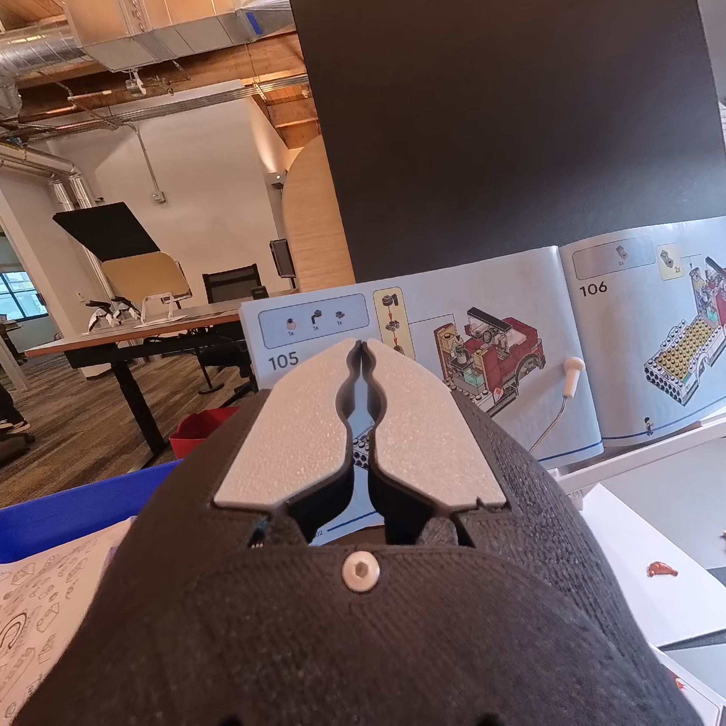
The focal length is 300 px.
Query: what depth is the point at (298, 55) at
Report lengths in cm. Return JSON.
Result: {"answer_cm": 347.8}
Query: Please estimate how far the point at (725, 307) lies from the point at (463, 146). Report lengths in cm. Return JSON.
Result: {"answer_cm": 21.4}
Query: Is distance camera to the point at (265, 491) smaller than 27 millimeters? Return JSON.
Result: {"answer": false}
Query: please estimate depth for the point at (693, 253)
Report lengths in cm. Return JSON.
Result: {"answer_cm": 20.1}
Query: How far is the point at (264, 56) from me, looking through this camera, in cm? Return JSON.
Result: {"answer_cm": 345.8}
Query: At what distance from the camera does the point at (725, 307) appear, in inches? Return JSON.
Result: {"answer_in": 8.3}
